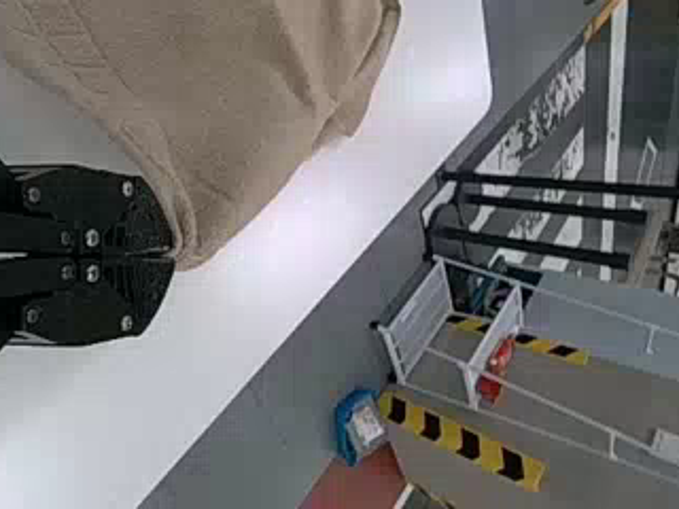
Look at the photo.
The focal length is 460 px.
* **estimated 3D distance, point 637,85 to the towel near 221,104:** 22.1 ft
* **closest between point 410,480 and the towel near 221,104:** The towel near 221,104
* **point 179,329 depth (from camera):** 1.4 ft
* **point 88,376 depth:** 1.2 ft
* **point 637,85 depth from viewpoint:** 18.6 ft
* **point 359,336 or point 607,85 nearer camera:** Point 359,336
